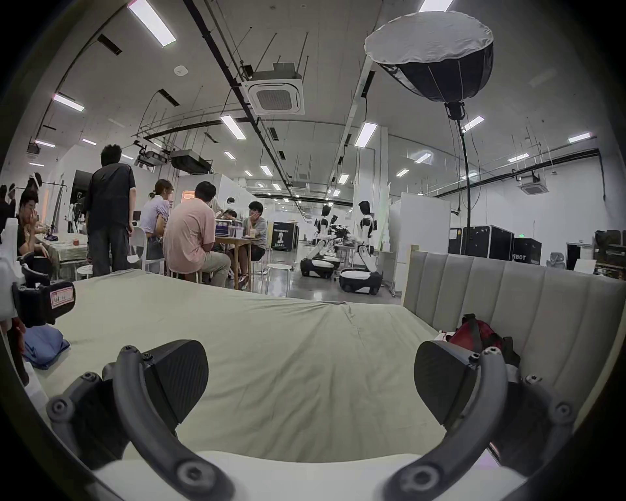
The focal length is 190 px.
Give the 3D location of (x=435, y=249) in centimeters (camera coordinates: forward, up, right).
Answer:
(276.4, 2.4, 210.6)

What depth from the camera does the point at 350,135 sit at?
18.331ft

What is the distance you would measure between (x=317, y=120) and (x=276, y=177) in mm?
3263

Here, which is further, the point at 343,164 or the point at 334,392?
the point at 343,164

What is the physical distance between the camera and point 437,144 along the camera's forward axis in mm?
5070

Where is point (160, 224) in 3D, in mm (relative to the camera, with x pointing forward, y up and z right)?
(1414, 254, -1495)

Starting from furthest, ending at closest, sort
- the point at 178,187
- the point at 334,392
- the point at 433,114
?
the point at 178,187 > the point at 433,114 > the point at 334,392

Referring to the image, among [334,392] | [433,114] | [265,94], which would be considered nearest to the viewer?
[334,392]

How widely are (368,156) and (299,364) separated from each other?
6503 millimetres

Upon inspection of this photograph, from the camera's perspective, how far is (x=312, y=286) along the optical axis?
124.87 inches

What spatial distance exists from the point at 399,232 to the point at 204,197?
2855mm

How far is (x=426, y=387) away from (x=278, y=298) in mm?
979

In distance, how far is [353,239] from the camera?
2863 millimetres

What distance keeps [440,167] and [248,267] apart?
781.5 cm

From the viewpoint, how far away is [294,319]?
2.466 feet

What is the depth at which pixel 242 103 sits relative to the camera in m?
2.953

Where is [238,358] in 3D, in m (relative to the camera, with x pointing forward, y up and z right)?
(0.435, -0.300, -0.207)

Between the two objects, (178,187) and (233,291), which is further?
(178,187)

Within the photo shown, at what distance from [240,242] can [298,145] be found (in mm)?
6194

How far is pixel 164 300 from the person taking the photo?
2.195 ft

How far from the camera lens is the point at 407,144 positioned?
562.8 centimetres

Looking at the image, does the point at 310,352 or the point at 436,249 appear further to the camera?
the point at 436,249

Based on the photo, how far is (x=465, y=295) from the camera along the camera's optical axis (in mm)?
537
